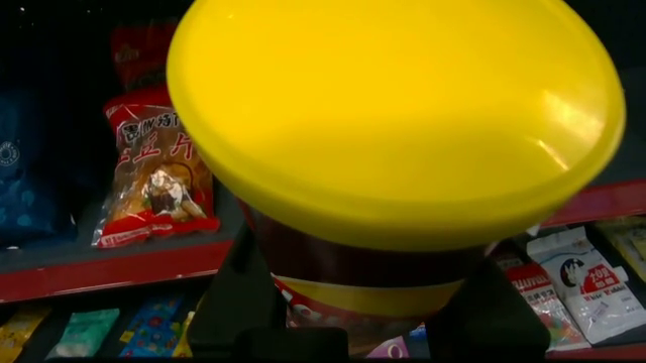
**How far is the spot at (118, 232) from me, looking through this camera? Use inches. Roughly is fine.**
It's roughly 18in from the lens.

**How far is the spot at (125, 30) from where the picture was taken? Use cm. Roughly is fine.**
The camera is 56cm from the spot at (125, 30).

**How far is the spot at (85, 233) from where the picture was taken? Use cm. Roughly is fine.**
I'd say 49cm.

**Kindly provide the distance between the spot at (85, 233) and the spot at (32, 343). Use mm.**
That's roughly 634mm.

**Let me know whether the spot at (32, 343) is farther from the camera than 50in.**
No.

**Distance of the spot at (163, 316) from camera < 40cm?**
No.

